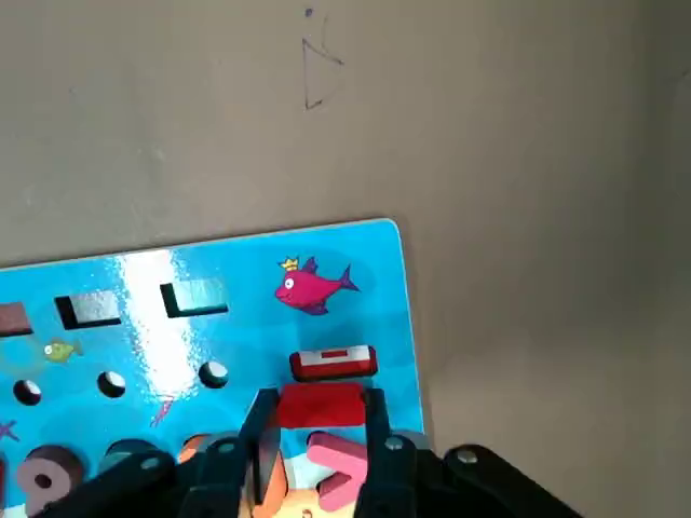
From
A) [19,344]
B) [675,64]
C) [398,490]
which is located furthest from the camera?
[19,344]

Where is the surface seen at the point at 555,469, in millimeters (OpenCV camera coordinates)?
(87, 87, 173)

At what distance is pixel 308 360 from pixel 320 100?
9.8 centimetres

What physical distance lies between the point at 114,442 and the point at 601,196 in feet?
0.715

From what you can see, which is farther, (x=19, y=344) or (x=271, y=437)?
(x=19, y=344)

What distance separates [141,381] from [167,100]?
0.112 m

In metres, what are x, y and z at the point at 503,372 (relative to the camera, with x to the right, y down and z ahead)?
(0.061, 0.044, 0.163)

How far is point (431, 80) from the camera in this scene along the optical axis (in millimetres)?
138

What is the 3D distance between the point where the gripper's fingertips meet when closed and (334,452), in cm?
2.4

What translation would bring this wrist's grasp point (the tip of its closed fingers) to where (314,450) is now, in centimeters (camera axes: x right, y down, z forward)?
(-0.4, 2.1, 1.1)

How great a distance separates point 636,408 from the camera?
162 mm

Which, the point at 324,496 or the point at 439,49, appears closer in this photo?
the point at 439,49

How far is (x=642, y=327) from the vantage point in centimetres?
15.3

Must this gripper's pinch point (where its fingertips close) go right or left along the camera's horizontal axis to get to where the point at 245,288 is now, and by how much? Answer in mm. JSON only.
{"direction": "left", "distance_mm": 30}

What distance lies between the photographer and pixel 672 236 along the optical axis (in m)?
0.144

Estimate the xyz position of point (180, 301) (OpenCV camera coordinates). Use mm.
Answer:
(-65, 16, 163)

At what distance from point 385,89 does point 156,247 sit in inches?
4.07

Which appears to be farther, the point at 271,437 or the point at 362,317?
the point at 362,317

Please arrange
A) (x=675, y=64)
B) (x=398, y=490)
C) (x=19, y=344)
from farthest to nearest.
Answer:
(x=19, y=344) > (x=675, y=64) > (x=398, y=490)

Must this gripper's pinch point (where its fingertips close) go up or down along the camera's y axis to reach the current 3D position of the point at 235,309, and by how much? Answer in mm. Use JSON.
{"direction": "up", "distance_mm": 36}

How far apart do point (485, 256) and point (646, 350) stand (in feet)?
0.235

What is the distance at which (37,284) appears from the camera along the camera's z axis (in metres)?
0.165

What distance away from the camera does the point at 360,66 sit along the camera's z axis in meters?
0.138

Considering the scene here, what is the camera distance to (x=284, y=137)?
146mm

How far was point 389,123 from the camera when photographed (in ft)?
0.467

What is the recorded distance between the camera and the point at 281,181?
150mm

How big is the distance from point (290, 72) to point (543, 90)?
0.275ft
